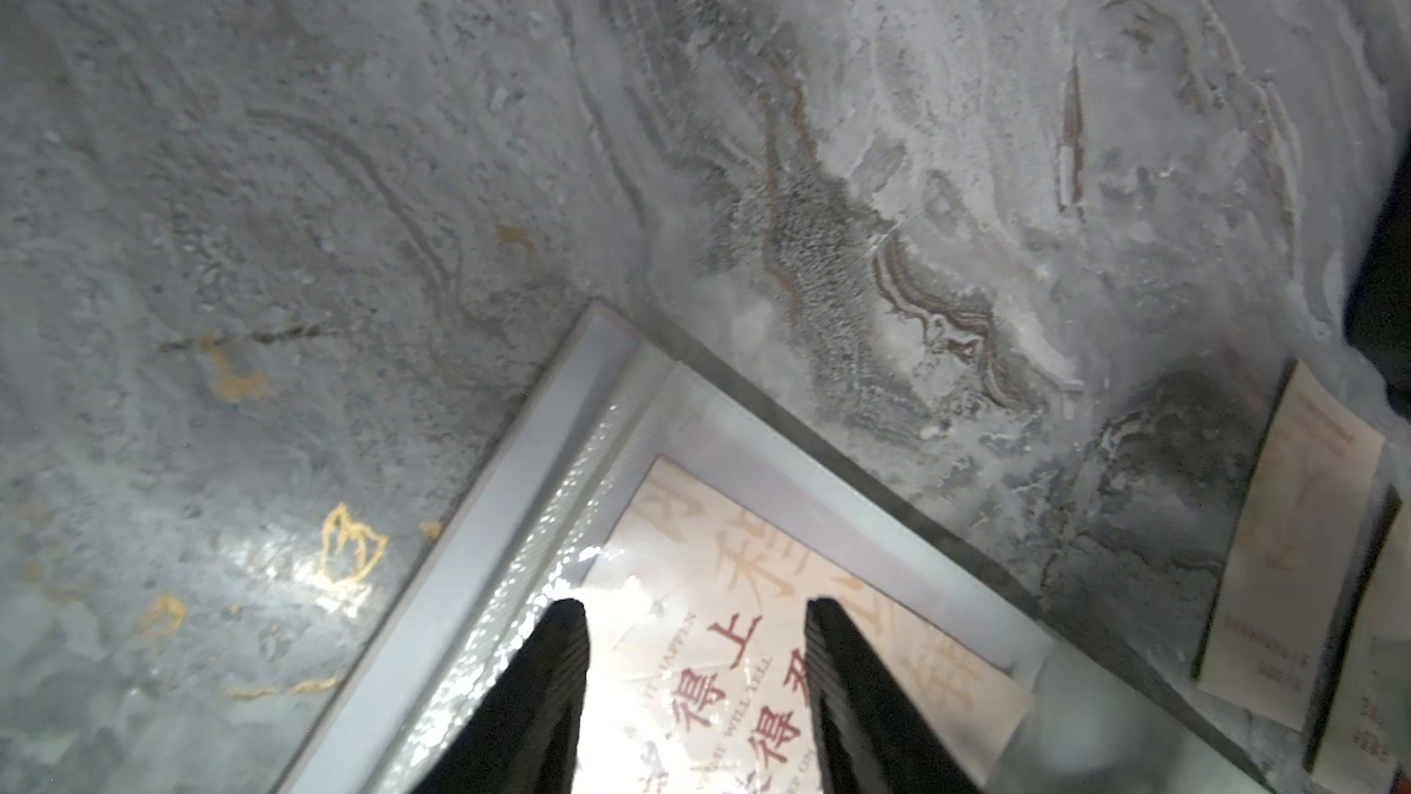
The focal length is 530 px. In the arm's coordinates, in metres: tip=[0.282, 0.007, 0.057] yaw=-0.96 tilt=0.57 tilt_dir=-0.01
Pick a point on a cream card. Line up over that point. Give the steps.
Cream card: at (1317, 463)
Where the gripper would land: (647, 550)
Offset right in the picture ≈ 0.329 m
Offset up in the picture ≈ -0.011 m (measured in the arm's xy plane; from this camera angle, the point appears above the landing spot)
Picture right, in the arm's axes = (cos(yaw), sin(yaw)) = (cos(-0.96), sin(-0.96)) = (0.574, -0.819)
Picture up, in the arm's axes = (-sin(yaw), cos(yaw)) = (0.819, 0.574)
Move = offset right · picture right + offset up · picture up = 0.329 · (0.574, -0.819) + (-0.011) · (0.819, 0.574) = (0.180, -0.276) m
New position = tip + move = (0.282, 0.007) + (0.180, -0.276) = (0.462, -0.269) m
Distance to move = √(0.180² + (-0.276)²) = 0.330 m
Lined up before moving (within 0.02 m)? 0.330 ≥ 0.02, so no
